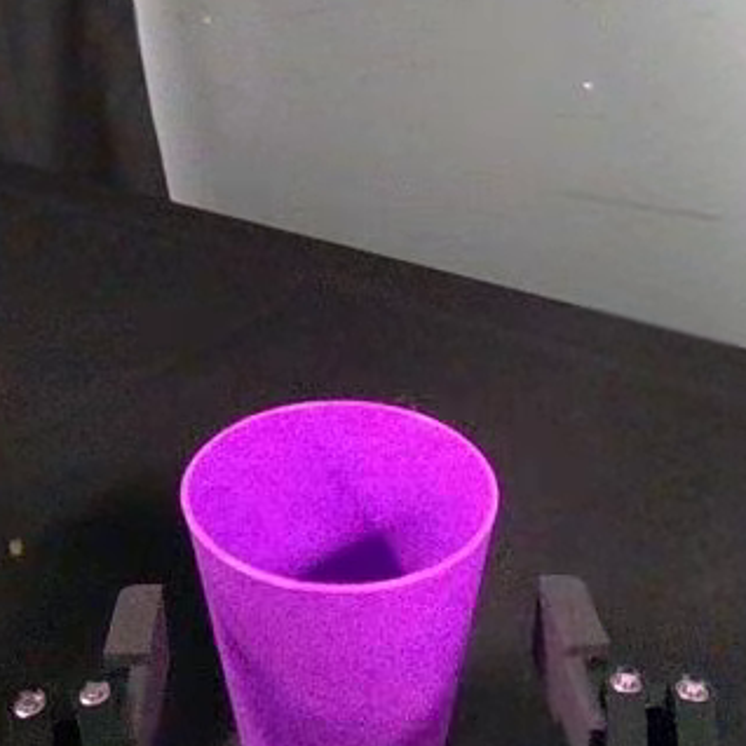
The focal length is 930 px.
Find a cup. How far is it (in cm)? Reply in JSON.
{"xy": [338, 517], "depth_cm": 22.5}
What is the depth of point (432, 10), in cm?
76.8
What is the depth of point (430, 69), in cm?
78.8
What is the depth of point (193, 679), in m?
0.250
